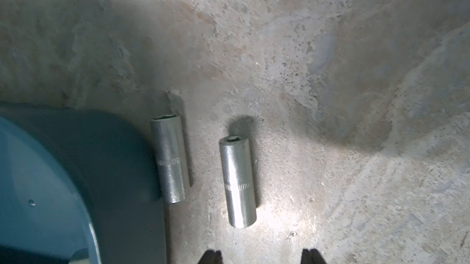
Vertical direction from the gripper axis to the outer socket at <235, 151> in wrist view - up
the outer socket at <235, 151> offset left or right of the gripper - left: 11 mm
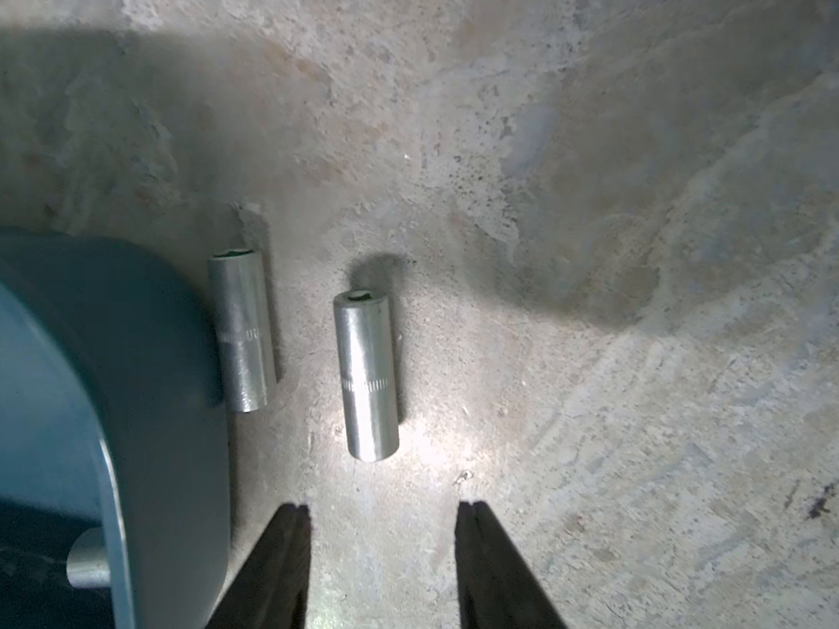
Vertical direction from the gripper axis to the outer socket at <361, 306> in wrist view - up
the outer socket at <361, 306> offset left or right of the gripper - left: 4 mm
